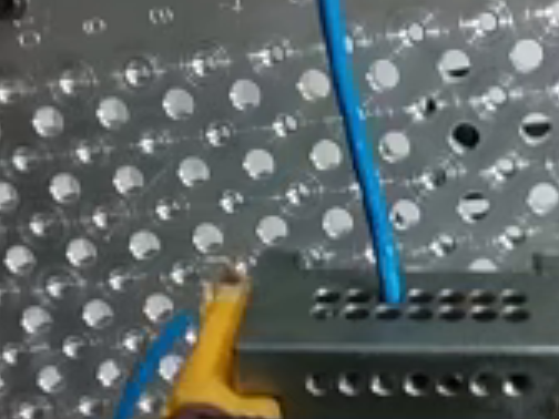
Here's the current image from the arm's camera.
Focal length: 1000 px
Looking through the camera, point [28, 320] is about 0.353 m away.
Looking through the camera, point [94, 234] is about 0.339 m away.
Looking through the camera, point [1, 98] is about 0.337 m away.
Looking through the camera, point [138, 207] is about 0.334 m away.
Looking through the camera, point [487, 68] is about 0.294 m away.
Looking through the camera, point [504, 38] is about 0.291 m away.
